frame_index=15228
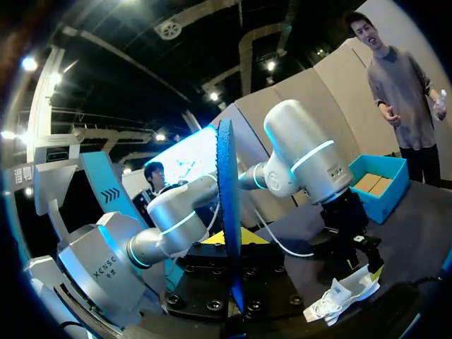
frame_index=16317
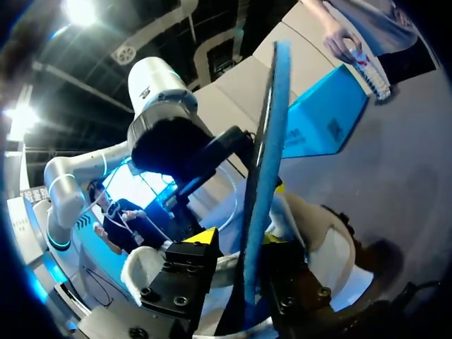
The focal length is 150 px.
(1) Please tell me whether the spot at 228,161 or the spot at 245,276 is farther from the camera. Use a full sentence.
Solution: In terms of distance to the camera, between the spot at 228,161 and the spot at 245,276 the larger belongs to the spot at 228,161.
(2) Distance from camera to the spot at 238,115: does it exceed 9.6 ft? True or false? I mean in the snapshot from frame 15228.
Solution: False.
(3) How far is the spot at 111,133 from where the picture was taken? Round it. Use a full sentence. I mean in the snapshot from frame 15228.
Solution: Measured from the camera, the spot at 111,133 is 12 ft away.
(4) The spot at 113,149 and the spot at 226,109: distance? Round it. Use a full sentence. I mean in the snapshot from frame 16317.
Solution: The direct distance between the spot at 113,149 and the spot at 226,109 works out to 5 ft.
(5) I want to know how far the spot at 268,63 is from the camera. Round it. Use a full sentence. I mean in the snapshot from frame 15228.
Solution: The distance from the camera to the spot at 268,63 is 15 ft.
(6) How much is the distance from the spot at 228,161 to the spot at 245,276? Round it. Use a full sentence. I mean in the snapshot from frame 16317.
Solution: Going straight from the spot at 228,161 to the spot at 245,276 covers 6 ft.
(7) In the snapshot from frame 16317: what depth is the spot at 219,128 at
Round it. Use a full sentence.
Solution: Along the camera's viewing axis, the spot at 219,128 is 6 ft out.
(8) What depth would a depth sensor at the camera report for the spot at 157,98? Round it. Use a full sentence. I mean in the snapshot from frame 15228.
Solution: Measured from the camera, the spot at 157,98 is 13 ft away.
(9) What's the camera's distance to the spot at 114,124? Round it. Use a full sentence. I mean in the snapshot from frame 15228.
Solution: The spot at 114,124 lies at roughly 12 ft from the camera.
